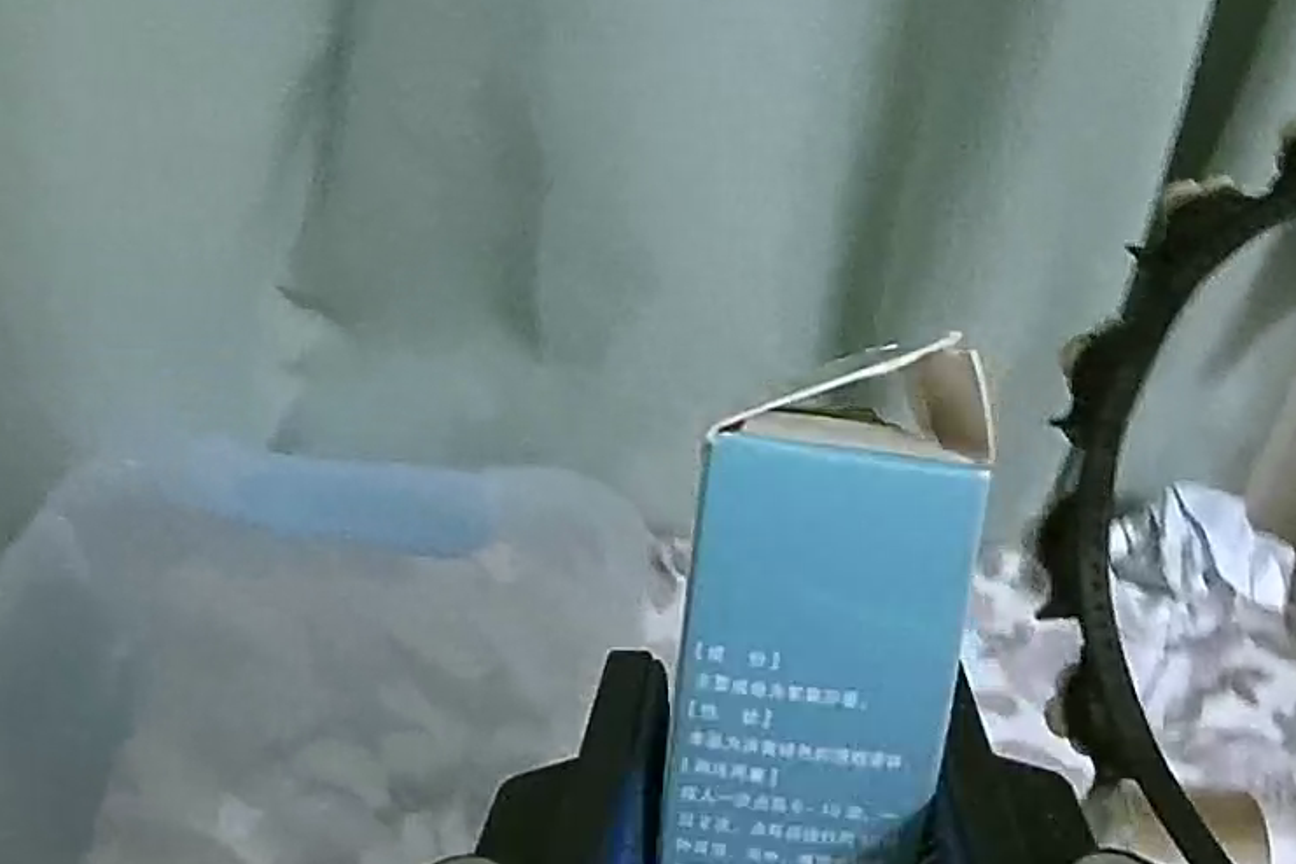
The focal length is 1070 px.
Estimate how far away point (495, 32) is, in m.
0.387
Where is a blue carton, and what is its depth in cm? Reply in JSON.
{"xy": [838, 518], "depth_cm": 9.2}
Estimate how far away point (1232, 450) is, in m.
0.551
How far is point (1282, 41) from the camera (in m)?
0.386
